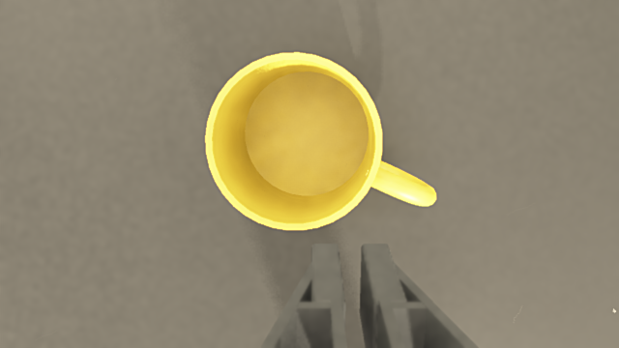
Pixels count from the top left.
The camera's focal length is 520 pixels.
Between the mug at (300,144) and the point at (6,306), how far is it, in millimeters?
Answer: roughly 228mm
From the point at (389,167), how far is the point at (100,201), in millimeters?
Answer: roughly 186mm
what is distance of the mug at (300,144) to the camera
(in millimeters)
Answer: roughly 314mm
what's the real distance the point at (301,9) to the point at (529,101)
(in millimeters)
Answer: roughly 146mm
